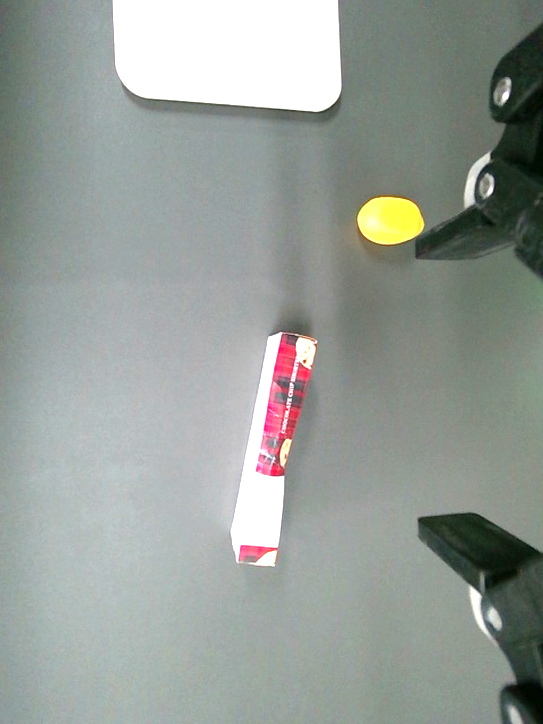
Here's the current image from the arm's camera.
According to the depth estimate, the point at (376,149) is 55.9 cm from the camera.
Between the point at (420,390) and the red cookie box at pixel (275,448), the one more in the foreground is the red cookie box at pixel (275,448).
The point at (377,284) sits 55.7 cm from the camera.
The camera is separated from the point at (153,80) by 50.2 cm.
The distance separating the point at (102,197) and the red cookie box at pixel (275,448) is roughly 33.9 cm.
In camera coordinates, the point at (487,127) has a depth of 59.2 cm.
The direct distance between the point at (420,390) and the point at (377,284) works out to 14.8 cm.
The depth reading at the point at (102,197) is 49.3 cm.
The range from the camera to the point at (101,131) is 49.3 cm.
